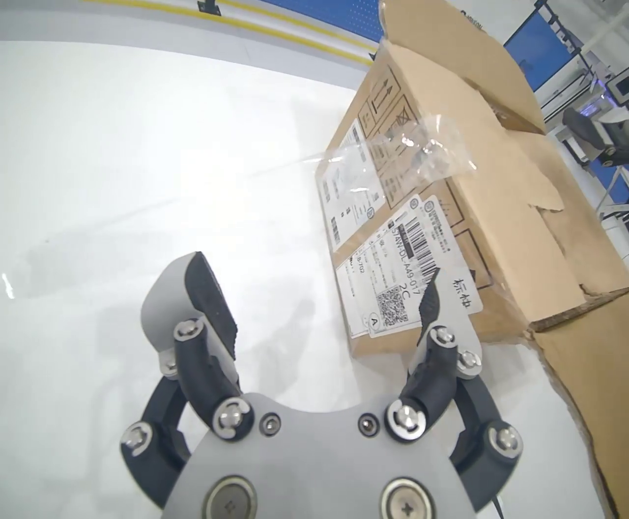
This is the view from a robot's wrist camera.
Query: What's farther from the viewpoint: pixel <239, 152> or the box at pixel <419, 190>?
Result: pixel <239, 152>
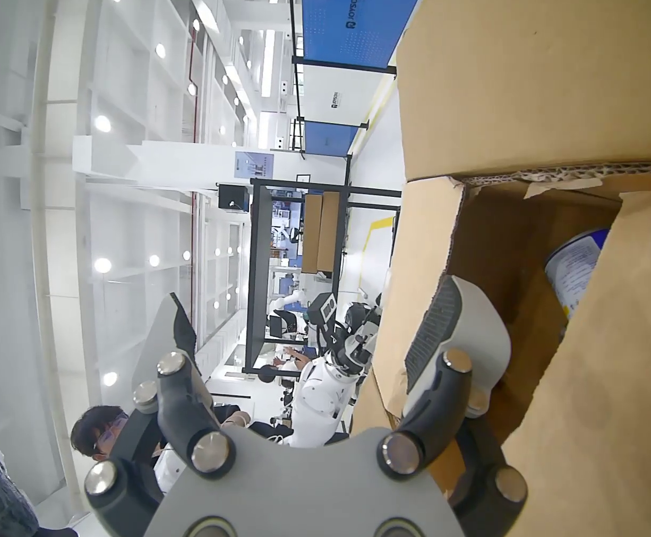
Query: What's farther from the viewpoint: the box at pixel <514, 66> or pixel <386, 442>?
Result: box at pixel <514, 66>
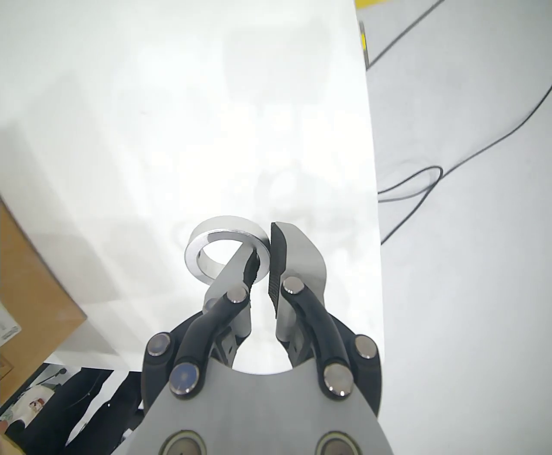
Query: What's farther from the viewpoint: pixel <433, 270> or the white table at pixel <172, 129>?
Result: pixel <433, 270>
